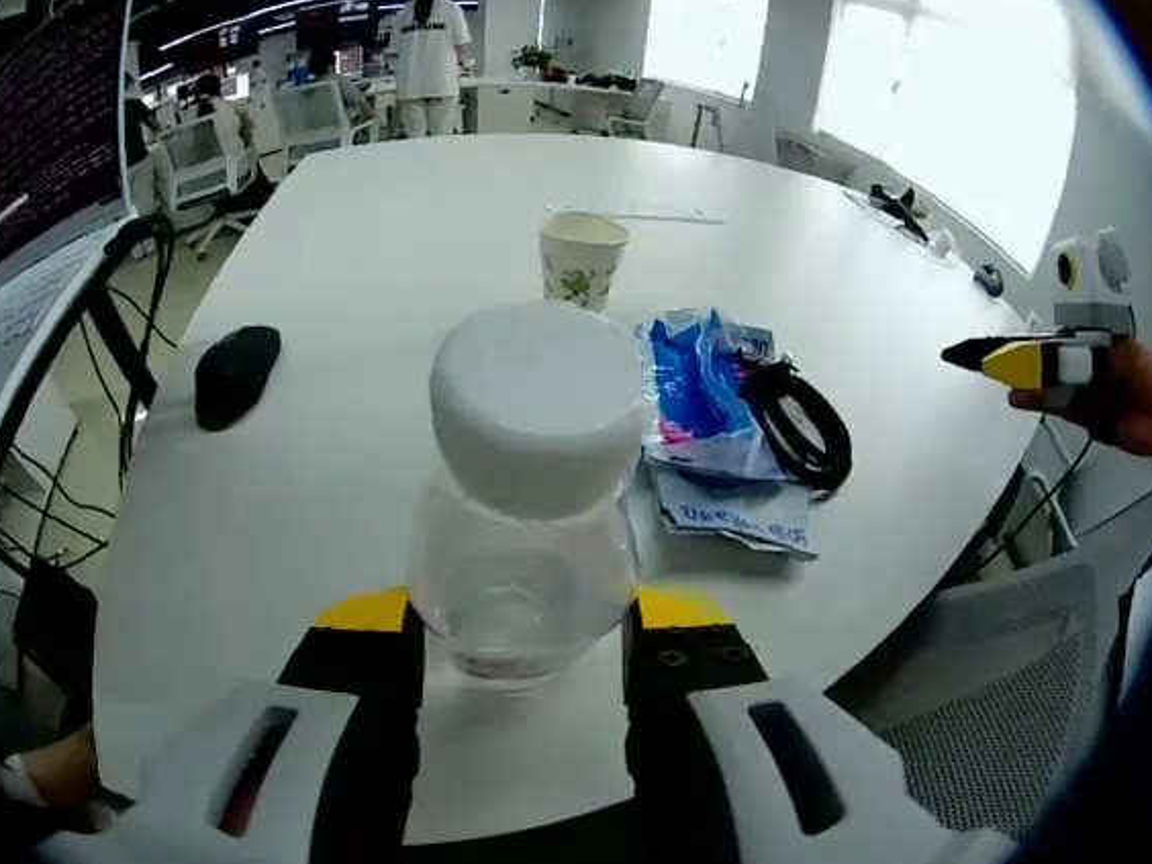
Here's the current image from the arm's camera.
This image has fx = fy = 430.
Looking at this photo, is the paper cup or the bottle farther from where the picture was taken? the paper cup
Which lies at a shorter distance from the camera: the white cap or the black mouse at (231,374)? the white cap
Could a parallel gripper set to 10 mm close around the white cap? no
